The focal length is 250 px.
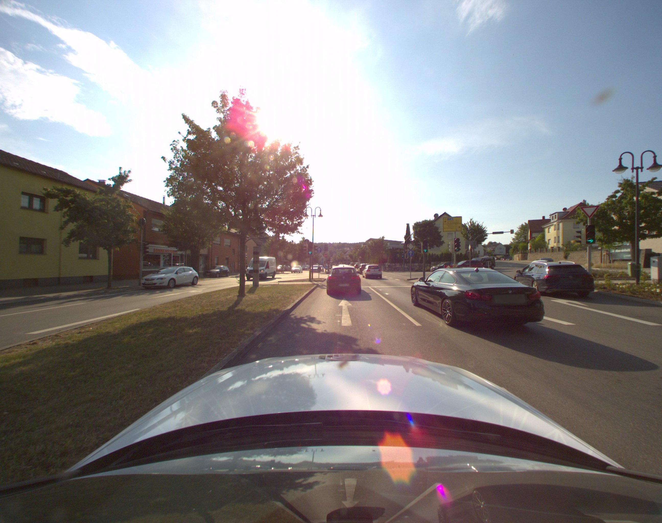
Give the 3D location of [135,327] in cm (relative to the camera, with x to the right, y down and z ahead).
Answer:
(-478, 159, 590)

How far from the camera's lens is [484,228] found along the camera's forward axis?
49.6 metres

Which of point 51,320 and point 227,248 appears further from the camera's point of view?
point 227,248

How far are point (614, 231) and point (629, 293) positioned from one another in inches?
434

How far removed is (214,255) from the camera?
3807 centimetres

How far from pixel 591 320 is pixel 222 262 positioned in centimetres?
4247

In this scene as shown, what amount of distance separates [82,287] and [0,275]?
11.3 ft

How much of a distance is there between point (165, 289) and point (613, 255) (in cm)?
4980

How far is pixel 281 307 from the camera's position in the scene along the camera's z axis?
26.5ft

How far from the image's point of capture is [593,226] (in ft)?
59.4

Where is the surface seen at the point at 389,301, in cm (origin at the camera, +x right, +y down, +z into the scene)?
(210, 163, 973)

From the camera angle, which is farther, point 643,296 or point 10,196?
point 10,196

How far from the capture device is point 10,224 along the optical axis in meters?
14.5

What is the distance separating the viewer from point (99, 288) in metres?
16.2

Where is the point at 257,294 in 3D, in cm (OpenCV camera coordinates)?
(-371, 162, 1184)

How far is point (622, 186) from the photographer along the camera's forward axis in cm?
1720

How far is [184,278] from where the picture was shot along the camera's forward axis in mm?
17999

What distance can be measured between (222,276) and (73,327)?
27.6 meters

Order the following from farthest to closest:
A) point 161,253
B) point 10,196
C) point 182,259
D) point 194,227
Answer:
point 182,259, point 161,253, point 194,227, point 10,196

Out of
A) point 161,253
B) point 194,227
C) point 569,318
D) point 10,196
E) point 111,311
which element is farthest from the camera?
point 161,253

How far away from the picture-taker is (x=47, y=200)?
54.2 ft

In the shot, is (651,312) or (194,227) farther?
(194,227)

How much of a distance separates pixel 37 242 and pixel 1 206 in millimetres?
4014
